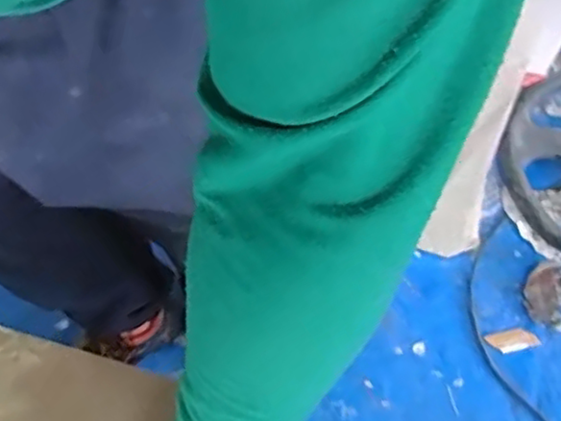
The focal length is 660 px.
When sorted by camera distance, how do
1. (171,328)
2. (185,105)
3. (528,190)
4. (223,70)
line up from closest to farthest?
1. (223,70)
2. (185,105)
3. (171,328)
4. (528,190)

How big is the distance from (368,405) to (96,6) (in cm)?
91.4

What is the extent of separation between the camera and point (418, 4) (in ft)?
0.554

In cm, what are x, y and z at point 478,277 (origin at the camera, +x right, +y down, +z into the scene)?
(38.7, 13.0, 127.5)

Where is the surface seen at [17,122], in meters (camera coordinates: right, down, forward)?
(-0.194, -0.065, 0.502)

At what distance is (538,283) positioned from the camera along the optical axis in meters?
1.240

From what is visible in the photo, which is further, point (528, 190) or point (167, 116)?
point (528, 190)

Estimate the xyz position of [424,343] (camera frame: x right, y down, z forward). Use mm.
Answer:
(266, 246, 1216)

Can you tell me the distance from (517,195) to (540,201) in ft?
0.170

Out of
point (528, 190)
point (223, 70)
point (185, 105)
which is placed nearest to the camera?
point (223, 70)

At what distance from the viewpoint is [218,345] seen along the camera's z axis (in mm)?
298

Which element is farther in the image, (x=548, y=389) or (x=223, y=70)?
(x=548, y=389)

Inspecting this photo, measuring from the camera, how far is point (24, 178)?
1.798 feet

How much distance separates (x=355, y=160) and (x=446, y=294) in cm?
111.3

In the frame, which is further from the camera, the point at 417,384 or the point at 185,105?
the point at 417,384

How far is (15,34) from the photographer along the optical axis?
44.7 cm

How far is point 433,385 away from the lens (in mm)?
1188

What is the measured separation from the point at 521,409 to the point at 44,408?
90.8 centimetres

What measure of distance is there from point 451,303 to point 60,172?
89.9 centimetres

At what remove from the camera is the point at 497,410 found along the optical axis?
1166 mm

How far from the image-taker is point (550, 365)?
1202mm

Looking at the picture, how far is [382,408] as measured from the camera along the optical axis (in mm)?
1163

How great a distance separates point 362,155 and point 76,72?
1.038 ft
